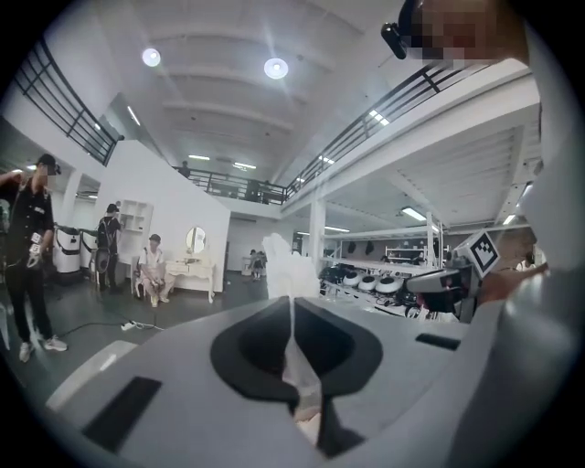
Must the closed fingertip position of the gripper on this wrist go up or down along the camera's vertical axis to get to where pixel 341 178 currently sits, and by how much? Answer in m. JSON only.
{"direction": "up", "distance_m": 0.978}

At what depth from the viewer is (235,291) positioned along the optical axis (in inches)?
135.15

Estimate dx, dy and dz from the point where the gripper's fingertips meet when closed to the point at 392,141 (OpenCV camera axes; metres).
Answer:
(1.240, -1.179, 1.190)

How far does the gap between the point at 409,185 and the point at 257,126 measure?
595.4cm

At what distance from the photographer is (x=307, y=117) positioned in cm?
425.2

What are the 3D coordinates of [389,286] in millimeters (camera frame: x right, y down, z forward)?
(1202, 675, 1419)

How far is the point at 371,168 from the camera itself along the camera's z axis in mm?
1644

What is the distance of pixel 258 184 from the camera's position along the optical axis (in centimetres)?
550.5

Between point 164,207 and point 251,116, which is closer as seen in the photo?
point 164,207

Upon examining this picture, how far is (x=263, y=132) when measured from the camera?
5303 millimetres

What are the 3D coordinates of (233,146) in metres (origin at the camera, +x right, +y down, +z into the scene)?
(-2.971, -4.341, 6.059)

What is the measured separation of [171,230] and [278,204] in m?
4.030

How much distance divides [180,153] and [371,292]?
9.841 metres

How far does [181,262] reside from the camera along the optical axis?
233.3 centimetres

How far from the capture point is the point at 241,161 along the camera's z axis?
23.697 feet

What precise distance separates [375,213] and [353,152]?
3126mm

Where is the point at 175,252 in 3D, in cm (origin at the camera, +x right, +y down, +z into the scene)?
(-259.8, 47.2, 253.7)

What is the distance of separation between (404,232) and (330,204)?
261.4cm

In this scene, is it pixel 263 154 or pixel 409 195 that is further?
pixel 263 154

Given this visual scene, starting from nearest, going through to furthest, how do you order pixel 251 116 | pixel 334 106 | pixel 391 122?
pixel 391 122 → pixel 334 106 → pixel 251 116

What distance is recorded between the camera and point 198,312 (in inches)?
78.21

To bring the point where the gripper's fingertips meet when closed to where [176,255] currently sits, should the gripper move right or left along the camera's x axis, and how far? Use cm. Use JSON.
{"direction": "left", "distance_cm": 258.3}

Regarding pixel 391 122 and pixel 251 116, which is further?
pixel 251 116

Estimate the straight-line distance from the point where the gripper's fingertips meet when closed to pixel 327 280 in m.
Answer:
2.595

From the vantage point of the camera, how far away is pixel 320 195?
2.854m

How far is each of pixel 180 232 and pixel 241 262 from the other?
10.540 ft

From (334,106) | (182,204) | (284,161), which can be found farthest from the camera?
(284,161)
